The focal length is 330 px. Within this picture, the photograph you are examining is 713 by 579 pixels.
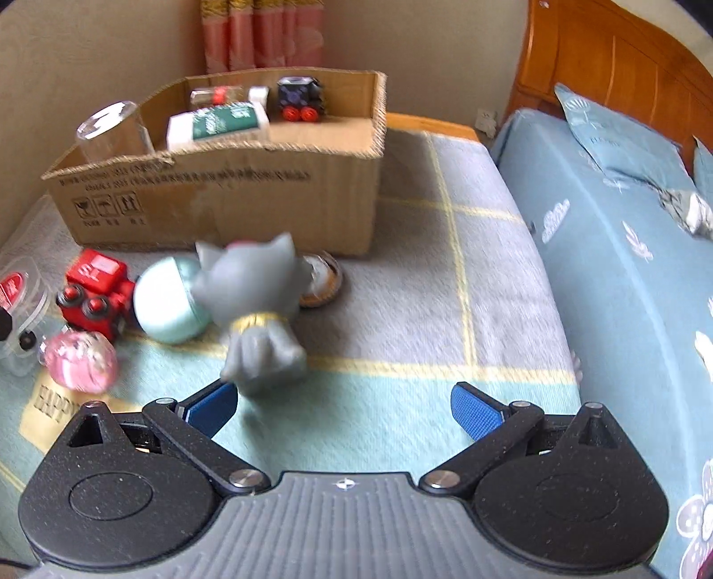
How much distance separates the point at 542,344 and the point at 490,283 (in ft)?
0.18

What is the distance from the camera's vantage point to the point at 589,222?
52.9 centimetres

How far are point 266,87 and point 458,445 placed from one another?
38.3 centimetres

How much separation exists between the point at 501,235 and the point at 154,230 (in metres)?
0.26

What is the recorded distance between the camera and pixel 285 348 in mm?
137

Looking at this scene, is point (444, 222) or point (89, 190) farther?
point (444, 222)

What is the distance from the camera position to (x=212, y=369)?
0.16 m

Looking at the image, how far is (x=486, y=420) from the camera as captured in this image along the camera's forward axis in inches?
4.05

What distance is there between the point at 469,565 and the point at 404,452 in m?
0.11

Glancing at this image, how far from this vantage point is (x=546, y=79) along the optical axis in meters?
0.79

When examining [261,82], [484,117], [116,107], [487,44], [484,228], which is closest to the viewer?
[116,107]

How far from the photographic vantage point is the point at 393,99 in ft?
3.75

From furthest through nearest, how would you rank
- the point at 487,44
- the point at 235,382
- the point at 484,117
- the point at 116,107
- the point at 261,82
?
the point at 484,117 → the point at 487,44 → the point at 261,82 → the point at 116,107 → the point at 235,382

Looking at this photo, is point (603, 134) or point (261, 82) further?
point (603, 134)

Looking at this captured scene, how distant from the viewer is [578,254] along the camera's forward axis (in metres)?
0.56

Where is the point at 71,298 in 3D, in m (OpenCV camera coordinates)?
(-0.158, -0.005, 0.142)

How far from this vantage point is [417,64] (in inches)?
39.60

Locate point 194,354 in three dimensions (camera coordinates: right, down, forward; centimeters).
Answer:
(-8.3, 2.7, 16.8)

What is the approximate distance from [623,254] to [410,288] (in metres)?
0.51

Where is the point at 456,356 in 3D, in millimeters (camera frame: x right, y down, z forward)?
(61, 28, 176)

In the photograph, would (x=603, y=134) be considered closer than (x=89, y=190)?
No

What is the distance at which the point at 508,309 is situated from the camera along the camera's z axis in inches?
7.81

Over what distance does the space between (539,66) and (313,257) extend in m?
1.18
